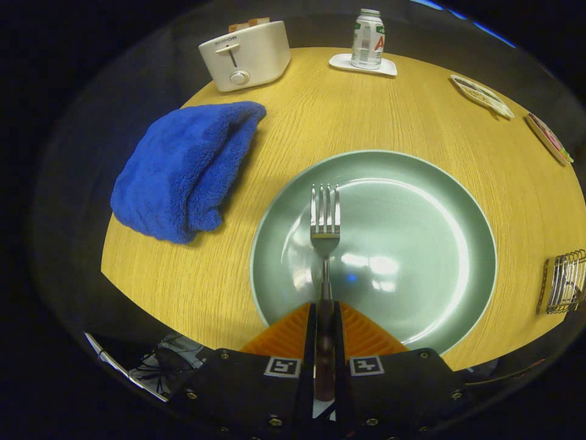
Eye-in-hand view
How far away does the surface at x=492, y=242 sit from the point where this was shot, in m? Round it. 0.10 m
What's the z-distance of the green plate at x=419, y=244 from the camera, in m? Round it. 0.14 m
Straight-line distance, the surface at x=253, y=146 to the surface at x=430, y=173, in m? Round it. 0.19 m
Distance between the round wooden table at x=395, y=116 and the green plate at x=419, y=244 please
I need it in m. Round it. 0.20 m
